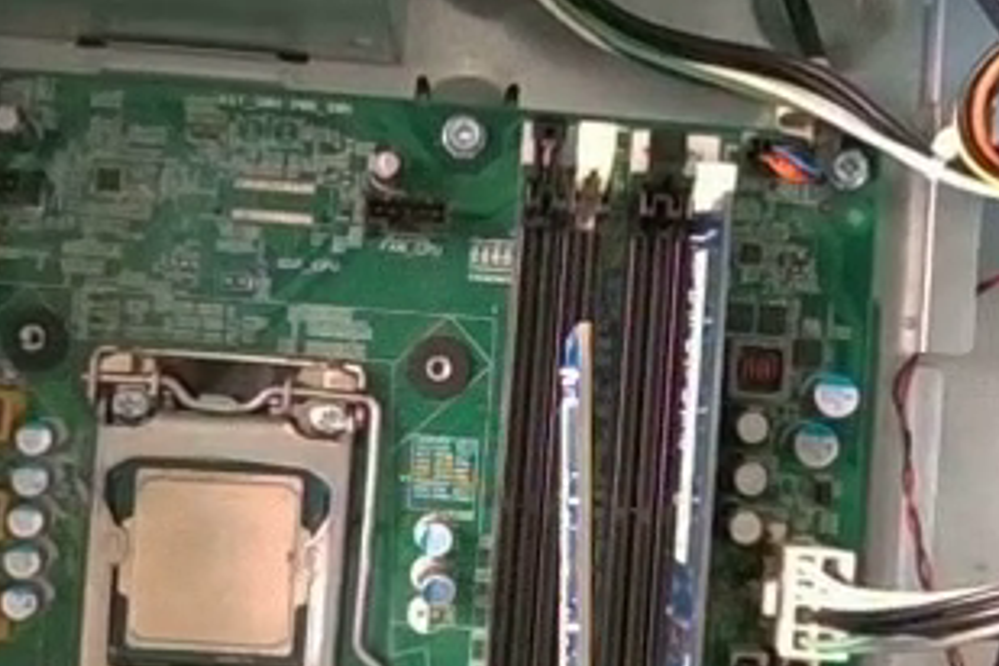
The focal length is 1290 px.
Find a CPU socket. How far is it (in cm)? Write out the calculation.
Position in the image: (234, 463)
Edges: (92, 546), (367, 555)
Apparent size = √((367 − 92)² + (555 − 546)²) = 275 px
Physical size ≈ 4.9 cm
Distance from the camera = focal length × physical size / apparent size = 1290 × 4.9 / 275 = 23.0 cm
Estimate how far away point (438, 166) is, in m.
0.240
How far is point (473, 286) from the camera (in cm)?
24.0
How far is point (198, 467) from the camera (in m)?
0.233
